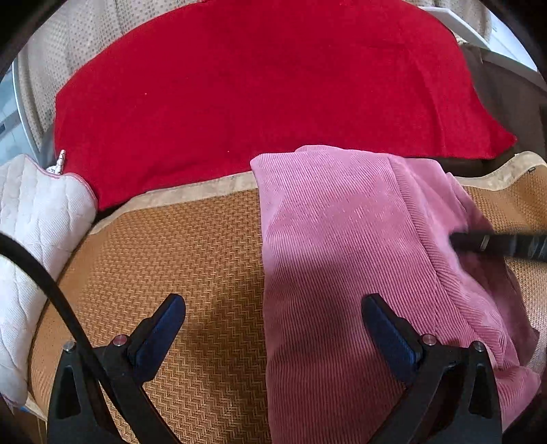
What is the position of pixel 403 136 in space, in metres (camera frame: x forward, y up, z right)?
(0.322, 0.194, 0.255)

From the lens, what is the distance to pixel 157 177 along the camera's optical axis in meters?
0.372

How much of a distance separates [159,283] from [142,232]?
11.2cm

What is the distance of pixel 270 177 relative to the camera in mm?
182

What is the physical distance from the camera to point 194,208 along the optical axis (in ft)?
0.971

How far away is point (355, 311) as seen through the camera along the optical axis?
11.0cm

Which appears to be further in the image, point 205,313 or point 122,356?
point 205,313

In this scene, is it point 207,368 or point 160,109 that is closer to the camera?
point 207,368

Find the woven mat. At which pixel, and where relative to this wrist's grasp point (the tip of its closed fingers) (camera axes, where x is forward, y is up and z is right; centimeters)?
(178, 260), offset (10.0, 0.5, -11.2)

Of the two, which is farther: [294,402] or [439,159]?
[439,159]

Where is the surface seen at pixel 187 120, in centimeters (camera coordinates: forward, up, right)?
(35.2, 23.0, -17.1)

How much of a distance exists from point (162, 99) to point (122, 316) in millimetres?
428

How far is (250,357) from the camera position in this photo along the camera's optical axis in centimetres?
15.0

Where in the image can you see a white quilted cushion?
(31, 219)

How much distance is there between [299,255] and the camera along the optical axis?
136mm

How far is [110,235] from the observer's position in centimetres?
28.8

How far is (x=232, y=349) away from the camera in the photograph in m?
0.156

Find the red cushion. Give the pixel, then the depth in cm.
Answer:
[239,96], 34.1 cm

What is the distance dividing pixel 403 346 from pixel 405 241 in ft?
0.266

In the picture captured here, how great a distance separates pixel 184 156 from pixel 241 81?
0.189 metres
